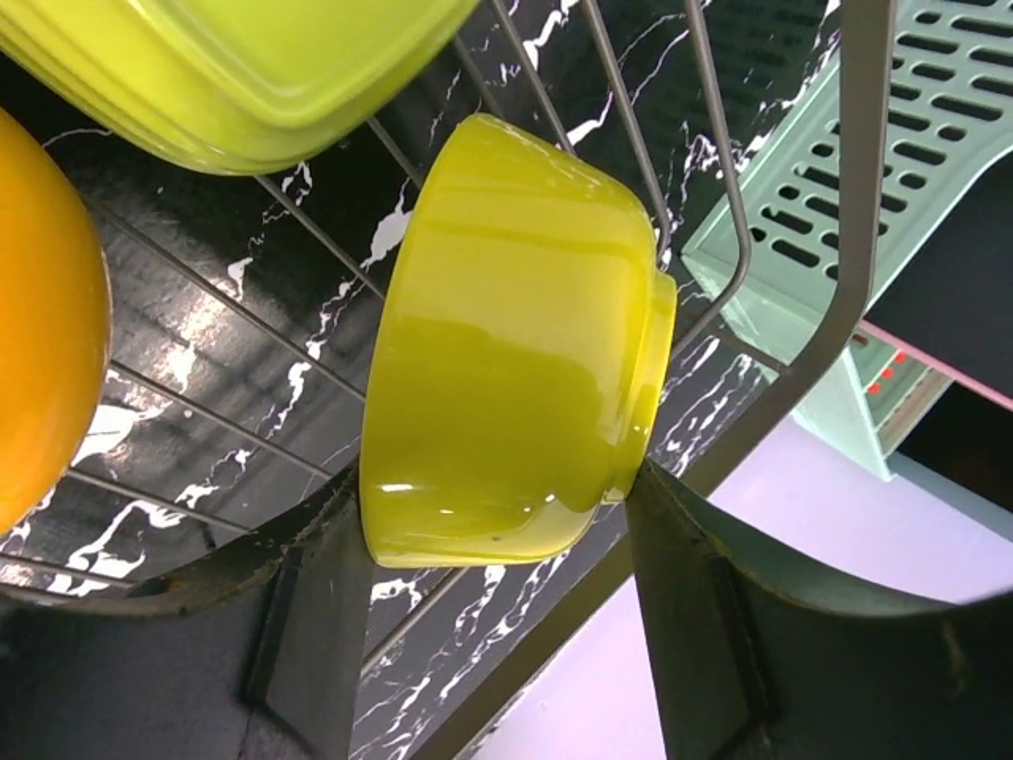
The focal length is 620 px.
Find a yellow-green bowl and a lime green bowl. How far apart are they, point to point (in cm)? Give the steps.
Yellow-green bowl: pixel (508, 350), depth ≈ 10.9 cm
Lime green bowl: pixel (222, 64), depth ≈ 9.2 cm
Offset in the image plane ≈ 6.0 cm
Depth offset = 10.9 − 9.2 = 1.7 cm
Total distance = √(offset in the image plane² + depth offset²) = √(6.0² + 1.7²) = 6.2 cm
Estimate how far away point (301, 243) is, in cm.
19.0
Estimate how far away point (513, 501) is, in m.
0.116
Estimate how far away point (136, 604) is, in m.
0.061
